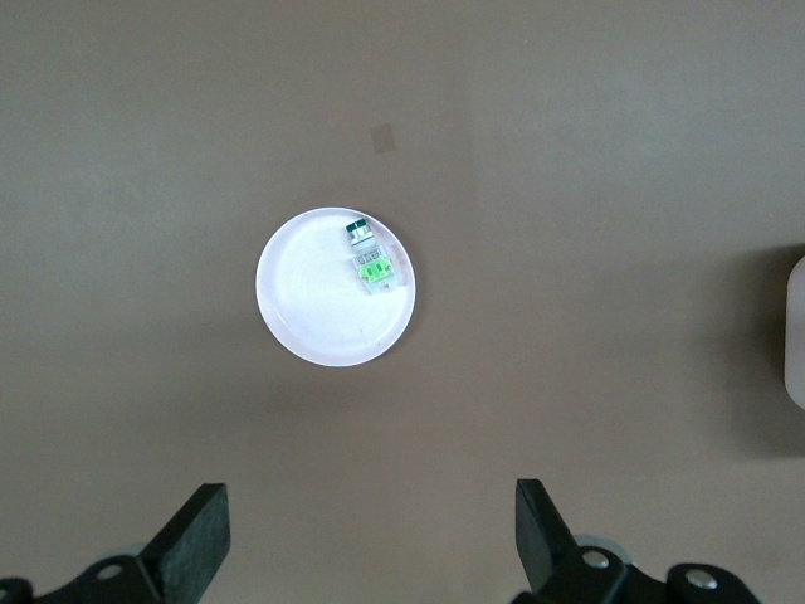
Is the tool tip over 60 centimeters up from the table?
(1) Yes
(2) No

2

